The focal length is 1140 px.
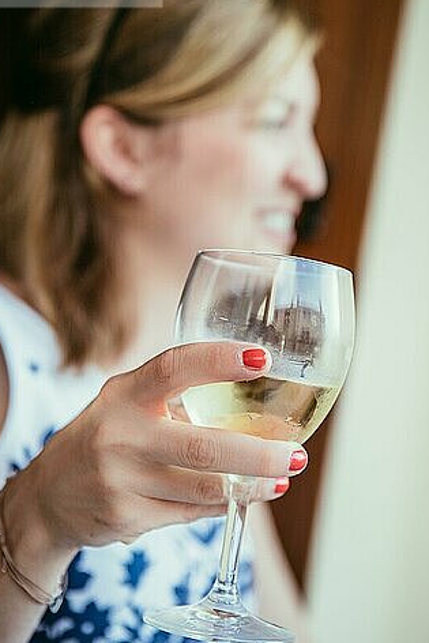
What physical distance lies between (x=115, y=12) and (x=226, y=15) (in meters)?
0.15

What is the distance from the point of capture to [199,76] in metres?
1.44

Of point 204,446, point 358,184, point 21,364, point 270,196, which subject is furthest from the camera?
point 358,184

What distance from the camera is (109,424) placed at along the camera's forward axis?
2.44ft

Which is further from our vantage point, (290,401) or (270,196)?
(270,196)

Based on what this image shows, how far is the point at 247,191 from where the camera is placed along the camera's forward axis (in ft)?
5.01

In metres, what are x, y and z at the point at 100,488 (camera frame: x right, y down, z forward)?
(-0.08, 0.11, 0.76)

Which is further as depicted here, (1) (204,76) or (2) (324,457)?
(2) (324,457)

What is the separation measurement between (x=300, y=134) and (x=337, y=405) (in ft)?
2.14

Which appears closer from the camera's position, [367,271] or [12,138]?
[12,138]

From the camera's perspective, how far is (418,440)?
2.36 m

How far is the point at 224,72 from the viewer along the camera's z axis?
4.74ft

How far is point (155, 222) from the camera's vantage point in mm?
1513

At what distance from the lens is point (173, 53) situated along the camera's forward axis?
1.43 metres

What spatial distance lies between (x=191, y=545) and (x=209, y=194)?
48cm

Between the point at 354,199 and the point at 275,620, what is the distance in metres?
0.81

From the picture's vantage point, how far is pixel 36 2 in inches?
60.6

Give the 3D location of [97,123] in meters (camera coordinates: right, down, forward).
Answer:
(-0.15, -0.26, 1.49)

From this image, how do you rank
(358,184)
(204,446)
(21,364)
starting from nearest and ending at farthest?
(204,446) < (21,364) < (358,184)

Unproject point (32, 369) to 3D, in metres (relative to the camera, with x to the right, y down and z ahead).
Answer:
(-0.21, 0.06, 1.31)

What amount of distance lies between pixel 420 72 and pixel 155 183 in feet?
2.78

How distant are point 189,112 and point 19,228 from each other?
0.27 meters

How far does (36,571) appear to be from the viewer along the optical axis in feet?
2.76
